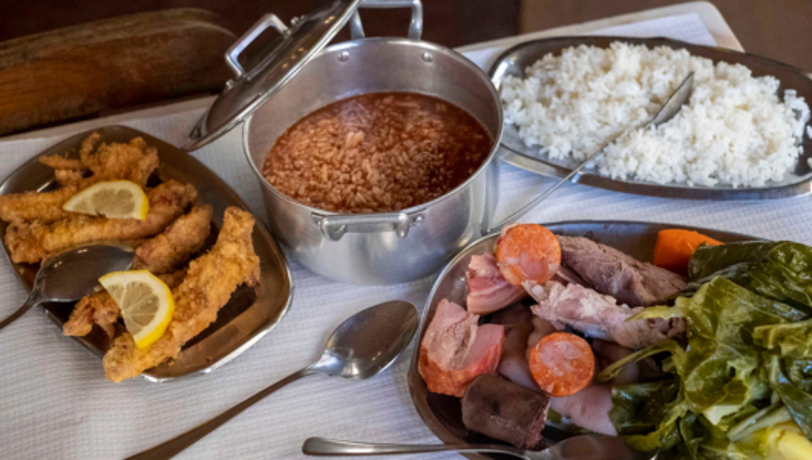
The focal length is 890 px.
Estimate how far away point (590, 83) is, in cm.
68.6
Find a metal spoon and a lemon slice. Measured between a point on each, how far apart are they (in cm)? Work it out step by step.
Metal spoon: pixel (596, 154), depth ~ 64.3 cm
Lemon slice: pixel (111, 201), depth ~ 61.6 cm
Offset across the image ~ 34.4 cm
Depth offset = 64.3 - 61.6 = 2.7 cm
Total distance = sqrt(offset across the image**2 + depth offset**2) = sqrt(34.4**2 + 2.7**2) = 34.5 cm
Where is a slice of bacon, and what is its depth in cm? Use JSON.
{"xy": [458, 350], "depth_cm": 52.1}
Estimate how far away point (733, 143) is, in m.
0.640
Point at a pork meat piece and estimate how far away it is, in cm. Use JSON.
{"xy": [599, 315], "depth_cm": 51.1}
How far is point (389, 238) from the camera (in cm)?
55.8
